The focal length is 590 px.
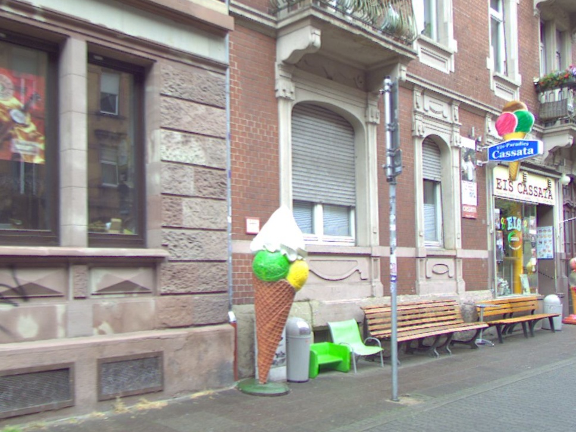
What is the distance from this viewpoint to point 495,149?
12.4m

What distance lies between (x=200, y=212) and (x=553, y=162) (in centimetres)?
1158

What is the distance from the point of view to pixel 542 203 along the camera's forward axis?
15.7m

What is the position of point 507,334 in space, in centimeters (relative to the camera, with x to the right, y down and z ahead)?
(427, 229, 1257)

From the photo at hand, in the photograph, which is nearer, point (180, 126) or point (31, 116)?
point (31, 116)

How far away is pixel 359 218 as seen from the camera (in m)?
9.61

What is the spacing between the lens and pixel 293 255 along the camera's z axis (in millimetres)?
6550

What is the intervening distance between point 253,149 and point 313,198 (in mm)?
1543

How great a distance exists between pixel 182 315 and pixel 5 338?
200 centimetres

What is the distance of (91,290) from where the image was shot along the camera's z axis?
5549mm

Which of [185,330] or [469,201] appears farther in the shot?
[469,201]

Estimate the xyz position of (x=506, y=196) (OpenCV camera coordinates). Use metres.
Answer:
(4.53, -0.36, 13.57)

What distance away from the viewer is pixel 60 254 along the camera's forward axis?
5233mm

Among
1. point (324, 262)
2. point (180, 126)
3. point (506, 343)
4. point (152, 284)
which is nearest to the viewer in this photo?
point (152, 284)

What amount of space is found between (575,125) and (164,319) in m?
12.1

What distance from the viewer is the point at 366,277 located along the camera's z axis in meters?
9.33

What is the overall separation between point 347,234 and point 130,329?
4.53 m

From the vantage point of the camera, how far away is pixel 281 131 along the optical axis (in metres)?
8.02

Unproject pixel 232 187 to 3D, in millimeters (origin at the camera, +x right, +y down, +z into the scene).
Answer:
(-692, -339, 7272)

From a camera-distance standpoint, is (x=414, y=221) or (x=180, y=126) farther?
(x=414, y=221)

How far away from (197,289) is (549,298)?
10165 mm

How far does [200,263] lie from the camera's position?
6.57 metres

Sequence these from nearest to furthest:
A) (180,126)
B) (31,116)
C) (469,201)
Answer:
1. (31,116)
2. (180,126)
3. (469,201)
